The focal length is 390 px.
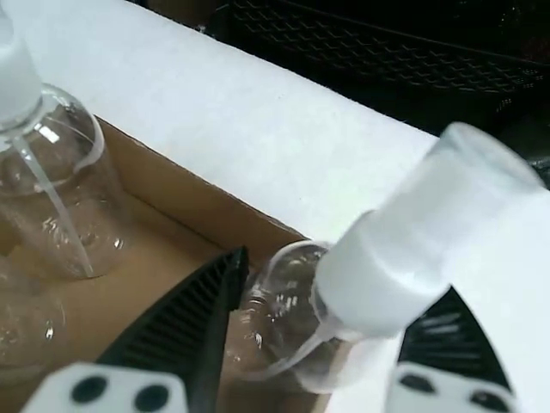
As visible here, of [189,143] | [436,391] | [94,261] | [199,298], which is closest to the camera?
[436,391]

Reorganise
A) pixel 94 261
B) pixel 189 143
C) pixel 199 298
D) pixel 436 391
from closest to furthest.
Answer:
pixel 436 391
pixel 199 298
pixel 94 261
pixel 189 143

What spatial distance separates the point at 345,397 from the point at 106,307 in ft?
0.393

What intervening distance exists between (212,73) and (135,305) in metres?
0.151

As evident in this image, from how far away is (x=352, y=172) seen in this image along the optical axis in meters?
0.238

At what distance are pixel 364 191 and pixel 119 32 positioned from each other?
19.0cm

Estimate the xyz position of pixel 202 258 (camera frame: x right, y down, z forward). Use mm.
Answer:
(-35, 30, 200)

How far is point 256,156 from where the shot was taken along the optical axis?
0.232 metres

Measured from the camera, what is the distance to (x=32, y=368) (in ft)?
0.548

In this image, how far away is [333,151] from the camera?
24.3cm

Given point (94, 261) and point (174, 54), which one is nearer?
point (94, 261)

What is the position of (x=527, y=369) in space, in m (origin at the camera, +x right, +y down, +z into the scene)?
(0.134, 0.089, 0.204)

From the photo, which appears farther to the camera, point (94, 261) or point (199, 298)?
point (94, 261)

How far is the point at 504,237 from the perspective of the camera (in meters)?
0.235

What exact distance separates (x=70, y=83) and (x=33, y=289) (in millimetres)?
124

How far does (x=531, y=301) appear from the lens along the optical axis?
22.0 cm

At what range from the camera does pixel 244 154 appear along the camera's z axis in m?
0.232

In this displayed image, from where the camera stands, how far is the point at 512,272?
8.90 inches

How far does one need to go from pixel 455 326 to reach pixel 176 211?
0.141 metres

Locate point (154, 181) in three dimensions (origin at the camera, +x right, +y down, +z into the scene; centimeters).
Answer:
(-5.5, -0.9, 18.6)

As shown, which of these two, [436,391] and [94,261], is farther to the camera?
[94,261]

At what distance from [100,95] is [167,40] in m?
0.061

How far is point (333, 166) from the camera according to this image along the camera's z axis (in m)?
0.238
